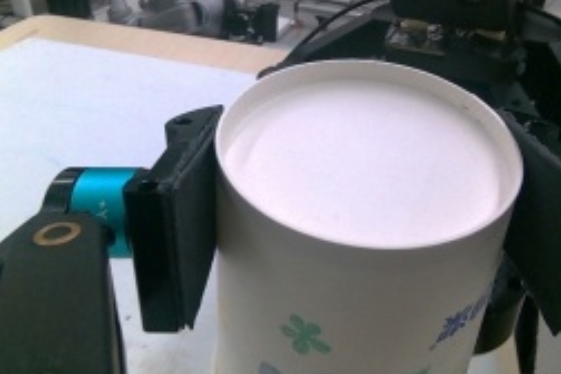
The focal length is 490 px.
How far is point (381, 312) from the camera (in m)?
0.078
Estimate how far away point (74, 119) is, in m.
0.422
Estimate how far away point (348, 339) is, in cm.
8.1
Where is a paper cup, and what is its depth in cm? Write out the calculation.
Pixel: (368, 154)
Edge pixels: (218, 231), (501, 234)
Span in the image = √((501 − 218)² + (234 − 231)²) = 283 px
Physical span ≈ 4.9 cm
Depth = focal length × physical span ÷ span in the image = 490 × 4.9 ÷ 283 = 8.5 cm
